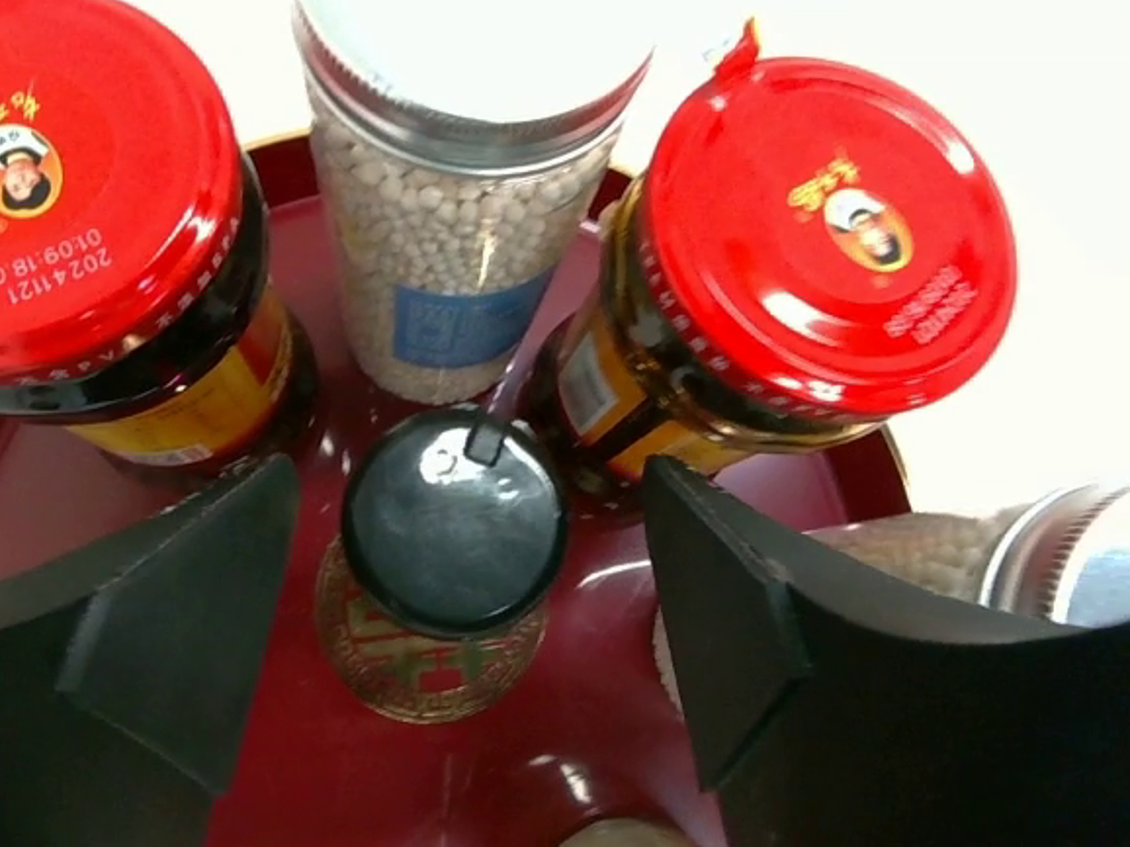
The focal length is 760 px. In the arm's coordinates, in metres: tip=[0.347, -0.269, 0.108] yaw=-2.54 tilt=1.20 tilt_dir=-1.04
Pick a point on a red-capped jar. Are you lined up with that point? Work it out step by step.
Red-capped jar: at (810, 270)
Going straight down, the gripper lands at: (465, 473)
Error right in the picture ≈ 0.049 m
Error up in the picture ≈ 0.023 m
Picture right, in the arm's axes = (cos(yaw), sin(yaw)) = (cos(-2.54), sin(-2.54)) = (-0.824, -0.566)
Picture up, in the arm's axes = (-sin(yaw), cos(yaw)) = (0.566, -0.824)
Move = error right × picture right + error up × picture up = 0.049 × (-0.824, -0.566) + 0.023 × (0.566, -0.824) = (-0.027, -0.047) m
Target = tip + move = (0.347, -0.269) + (-0.027, -0.047) = (0.320, -0.316) m
Length of the move = √((-0.027)² + (-0.047)²) = 0.054 m
Lined up (within 0.02 m)? 0.054 ≥ 0.02, so no
